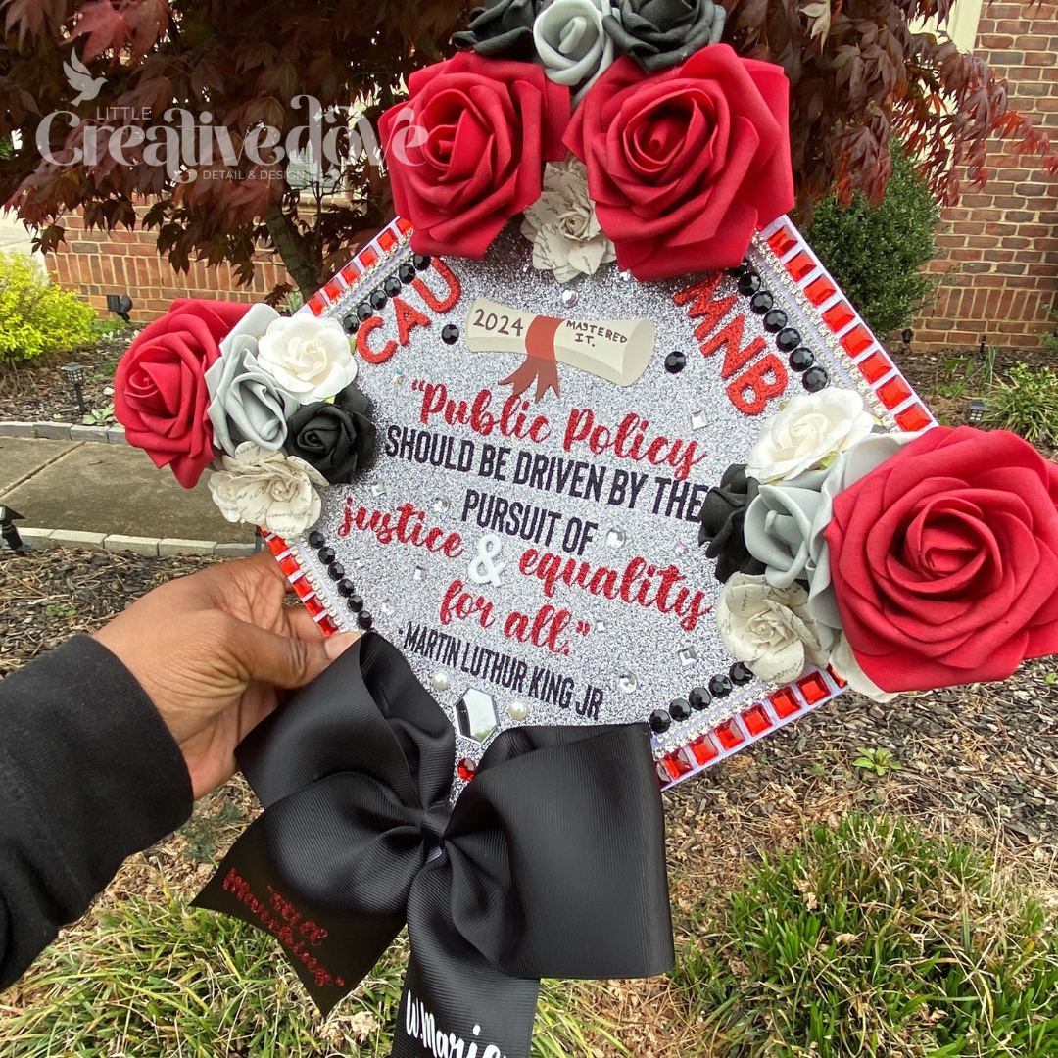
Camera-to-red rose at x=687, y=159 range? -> The estimated depth of the red rose at x=687, y=159 from the camera is 39.6cm.
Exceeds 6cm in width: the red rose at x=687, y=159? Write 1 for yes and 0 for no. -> 1
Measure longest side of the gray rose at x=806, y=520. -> Physically, the gray rose at x=806, y=520 is about 5.9cm in length.
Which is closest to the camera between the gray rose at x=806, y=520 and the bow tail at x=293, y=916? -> Measured from the camera, the closer of the gray rose at x=806, y=520 and the bow tail at x=293, y=916 is the gray rose.
